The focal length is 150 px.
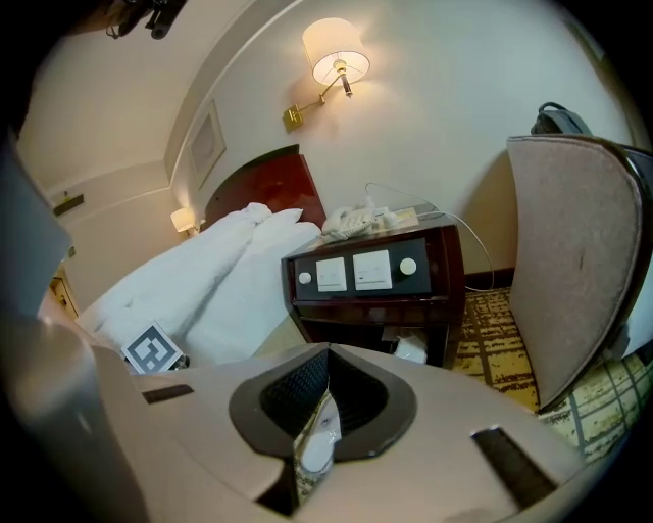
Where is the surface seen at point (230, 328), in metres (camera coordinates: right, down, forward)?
(-0.268, 0.170, 0.370)

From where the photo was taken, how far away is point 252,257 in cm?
47.3

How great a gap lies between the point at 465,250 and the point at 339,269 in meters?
0.690

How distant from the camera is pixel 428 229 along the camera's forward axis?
0.931 ft

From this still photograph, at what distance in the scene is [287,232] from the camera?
682 mm

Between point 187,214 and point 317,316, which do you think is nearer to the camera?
point 317,316

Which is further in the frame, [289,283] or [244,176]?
[244,176]

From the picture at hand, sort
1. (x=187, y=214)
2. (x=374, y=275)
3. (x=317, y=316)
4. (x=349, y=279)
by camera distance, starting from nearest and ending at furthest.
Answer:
(x=374, y=275) → (x=349, y=279) → (x=317, y=316) → (x=187, y=214)

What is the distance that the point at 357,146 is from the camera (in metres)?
0.626

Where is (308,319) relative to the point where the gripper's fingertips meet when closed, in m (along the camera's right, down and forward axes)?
(-0.055, 0.124, 0.397)

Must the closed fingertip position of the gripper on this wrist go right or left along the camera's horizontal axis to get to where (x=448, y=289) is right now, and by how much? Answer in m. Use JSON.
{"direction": "right", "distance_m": 0.254}

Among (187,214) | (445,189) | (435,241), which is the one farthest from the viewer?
(187,214)

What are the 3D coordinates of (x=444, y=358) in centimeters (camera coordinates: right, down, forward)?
(31.3, 24.4, 31.8)

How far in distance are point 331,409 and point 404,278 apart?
456 millimetres

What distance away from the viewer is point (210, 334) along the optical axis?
0.322 metres

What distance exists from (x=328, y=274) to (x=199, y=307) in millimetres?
337

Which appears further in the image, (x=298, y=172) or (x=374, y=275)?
(x=298, y=172)

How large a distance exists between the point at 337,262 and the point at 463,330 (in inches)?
24.99

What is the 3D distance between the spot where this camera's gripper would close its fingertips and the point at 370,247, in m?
0.294

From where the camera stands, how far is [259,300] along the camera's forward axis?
1.545 ft

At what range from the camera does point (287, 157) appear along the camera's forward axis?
0.784 metres

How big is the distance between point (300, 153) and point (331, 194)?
0.306 m

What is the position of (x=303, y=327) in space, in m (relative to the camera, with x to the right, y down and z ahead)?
(-0.086, 0.221, 0.539)

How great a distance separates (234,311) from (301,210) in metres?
0.689

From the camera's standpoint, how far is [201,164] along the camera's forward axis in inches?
46.97

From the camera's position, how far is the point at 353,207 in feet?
2.559

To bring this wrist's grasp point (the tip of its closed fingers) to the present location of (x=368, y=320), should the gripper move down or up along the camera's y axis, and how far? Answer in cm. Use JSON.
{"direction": "down", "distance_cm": 8.7}
